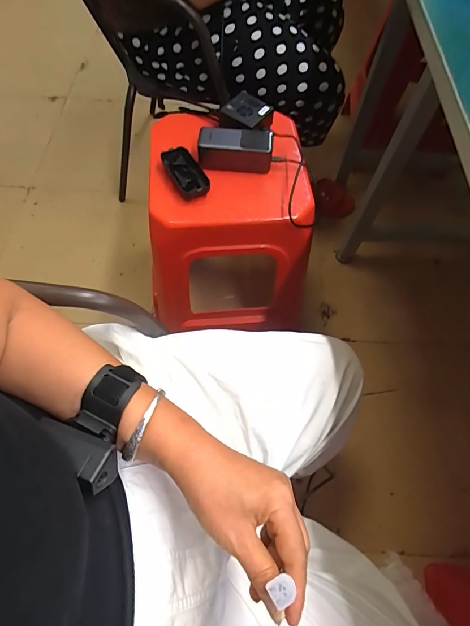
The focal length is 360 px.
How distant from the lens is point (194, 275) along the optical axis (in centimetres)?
109.8

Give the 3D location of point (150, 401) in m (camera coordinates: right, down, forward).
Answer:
(-0.069, 0.072, 0.291)

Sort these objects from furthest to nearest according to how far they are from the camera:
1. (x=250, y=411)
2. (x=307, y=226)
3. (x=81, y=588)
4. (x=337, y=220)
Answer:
(x=337, y=220) → (x=307, y=226) → (x=250, y=411) → (x=81, y=588)

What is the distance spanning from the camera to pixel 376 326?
109.6 cm

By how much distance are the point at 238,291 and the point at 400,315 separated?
51.5cm

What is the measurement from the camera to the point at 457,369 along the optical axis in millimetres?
1017

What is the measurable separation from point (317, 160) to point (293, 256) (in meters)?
1.191

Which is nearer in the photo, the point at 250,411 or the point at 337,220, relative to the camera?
the point at 250,411

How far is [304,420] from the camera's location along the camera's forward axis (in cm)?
44.7

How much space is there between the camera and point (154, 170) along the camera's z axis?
669 millimetres

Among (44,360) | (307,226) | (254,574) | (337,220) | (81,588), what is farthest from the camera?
(337,220)

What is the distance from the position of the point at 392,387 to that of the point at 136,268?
33.39 inches

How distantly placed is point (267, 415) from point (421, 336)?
84.8 centimetres

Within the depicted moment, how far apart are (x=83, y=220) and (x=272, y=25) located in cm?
83.4

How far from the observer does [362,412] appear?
932 mm

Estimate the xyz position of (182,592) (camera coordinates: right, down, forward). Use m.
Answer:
(-0.044, 0.235, 0.303)

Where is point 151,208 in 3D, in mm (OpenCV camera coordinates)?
(-148, -183, 623)

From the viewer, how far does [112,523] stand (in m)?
0.277

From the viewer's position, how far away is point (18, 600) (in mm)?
169

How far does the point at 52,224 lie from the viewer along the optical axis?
4.061 feet

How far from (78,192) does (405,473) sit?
139.4cm

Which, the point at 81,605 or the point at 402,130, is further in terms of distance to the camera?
the point at 402,130

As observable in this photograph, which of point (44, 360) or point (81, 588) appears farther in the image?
point (44, 360)
